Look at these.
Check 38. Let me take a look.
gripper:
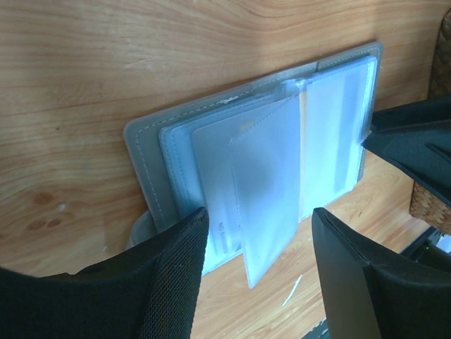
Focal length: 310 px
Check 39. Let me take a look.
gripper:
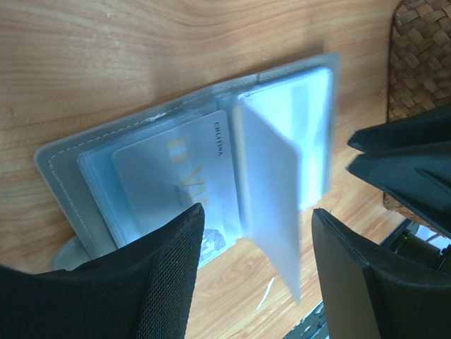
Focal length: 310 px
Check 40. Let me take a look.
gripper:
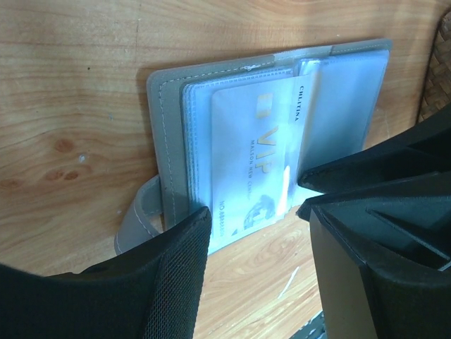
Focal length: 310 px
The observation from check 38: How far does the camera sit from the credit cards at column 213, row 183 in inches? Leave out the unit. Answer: 5.9
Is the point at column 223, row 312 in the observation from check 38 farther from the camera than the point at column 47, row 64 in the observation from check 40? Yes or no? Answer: Yes.
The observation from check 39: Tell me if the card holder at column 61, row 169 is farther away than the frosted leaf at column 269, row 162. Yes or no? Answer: No.
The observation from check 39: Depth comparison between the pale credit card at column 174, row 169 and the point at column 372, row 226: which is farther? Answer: point at column 372, row 226
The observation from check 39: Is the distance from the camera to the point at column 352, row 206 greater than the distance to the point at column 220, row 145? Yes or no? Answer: Yes.
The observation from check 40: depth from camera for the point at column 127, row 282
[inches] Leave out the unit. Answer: 2.4
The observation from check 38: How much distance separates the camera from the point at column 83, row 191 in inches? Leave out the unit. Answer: 4.8
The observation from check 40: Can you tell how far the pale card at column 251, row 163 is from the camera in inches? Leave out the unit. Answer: 5.9
